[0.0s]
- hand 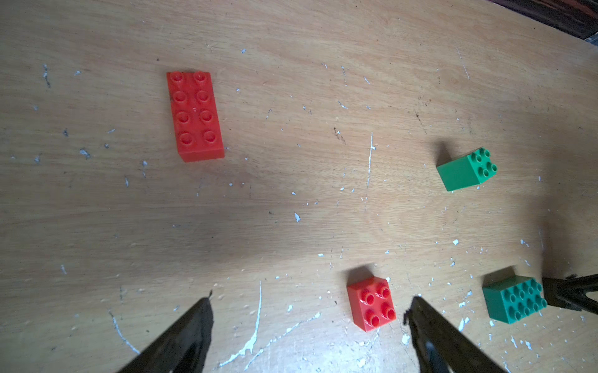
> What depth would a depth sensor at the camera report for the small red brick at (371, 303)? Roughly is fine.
7 inches
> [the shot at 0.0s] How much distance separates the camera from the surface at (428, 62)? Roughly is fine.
12 inches
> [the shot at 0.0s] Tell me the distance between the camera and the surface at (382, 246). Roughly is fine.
8 inches
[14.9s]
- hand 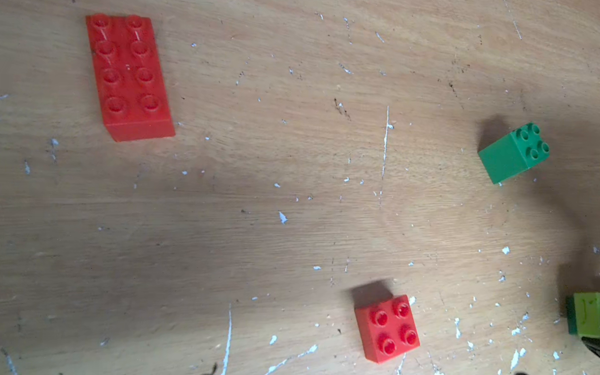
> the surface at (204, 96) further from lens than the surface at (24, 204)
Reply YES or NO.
YES
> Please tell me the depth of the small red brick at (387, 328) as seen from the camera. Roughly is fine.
7 inches
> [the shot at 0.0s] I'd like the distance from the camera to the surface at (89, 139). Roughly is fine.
6 inches
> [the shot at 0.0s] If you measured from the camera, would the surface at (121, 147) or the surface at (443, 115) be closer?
the surface at (121, 147)
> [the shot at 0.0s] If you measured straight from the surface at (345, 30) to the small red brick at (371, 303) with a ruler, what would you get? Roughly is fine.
11 inches
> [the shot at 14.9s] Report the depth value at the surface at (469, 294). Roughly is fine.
9 inches
